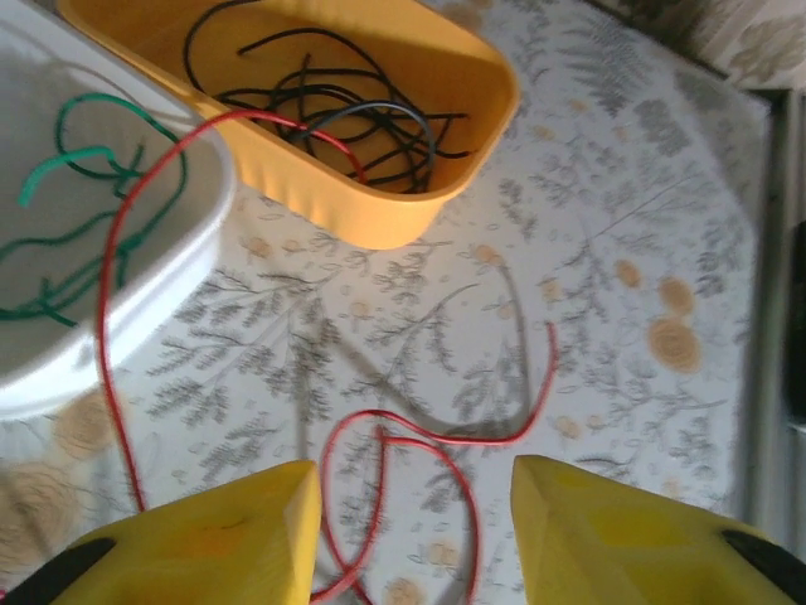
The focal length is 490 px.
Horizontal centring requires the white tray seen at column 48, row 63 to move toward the right.
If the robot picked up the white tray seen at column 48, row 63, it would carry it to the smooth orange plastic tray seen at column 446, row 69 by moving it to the right in the frame.
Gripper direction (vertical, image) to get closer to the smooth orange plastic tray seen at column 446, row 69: up.
